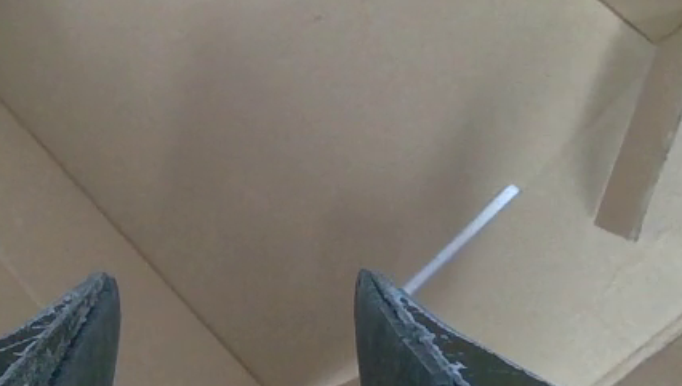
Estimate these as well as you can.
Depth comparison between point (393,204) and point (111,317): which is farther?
Probably point (393,204).
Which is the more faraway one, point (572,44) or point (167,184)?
Point (167,184) lies farther out.
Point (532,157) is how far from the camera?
Estimated at 23.7 cm.
